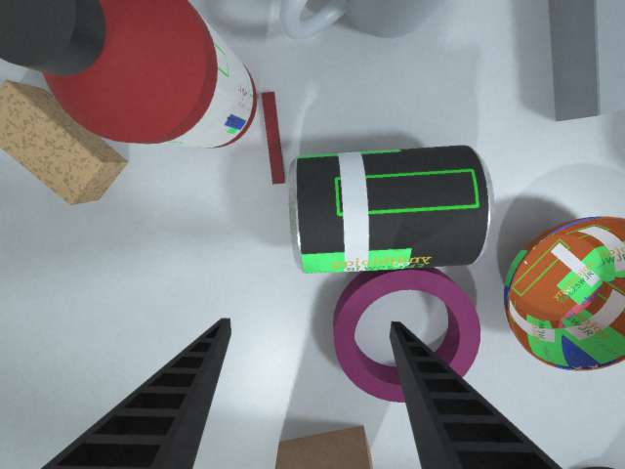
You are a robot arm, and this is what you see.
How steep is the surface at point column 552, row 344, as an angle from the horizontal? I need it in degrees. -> 60 degrees
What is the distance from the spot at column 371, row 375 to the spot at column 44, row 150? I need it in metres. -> 0.270 meters
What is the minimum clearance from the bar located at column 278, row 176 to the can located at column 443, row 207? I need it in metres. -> 0.009 meters
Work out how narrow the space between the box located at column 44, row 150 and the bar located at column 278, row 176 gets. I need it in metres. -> 0.103 meters
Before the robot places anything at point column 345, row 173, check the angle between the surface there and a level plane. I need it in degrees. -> 45 degrees
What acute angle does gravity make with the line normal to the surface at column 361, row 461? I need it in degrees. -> 90 degrees
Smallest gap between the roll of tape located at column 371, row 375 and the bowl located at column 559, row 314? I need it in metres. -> 0.017 meters
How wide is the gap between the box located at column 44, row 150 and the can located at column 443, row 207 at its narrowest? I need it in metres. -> 0.121 meters
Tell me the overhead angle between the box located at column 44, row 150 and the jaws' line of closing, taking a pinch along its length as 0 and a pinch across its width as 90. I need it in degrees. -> 42 degrees
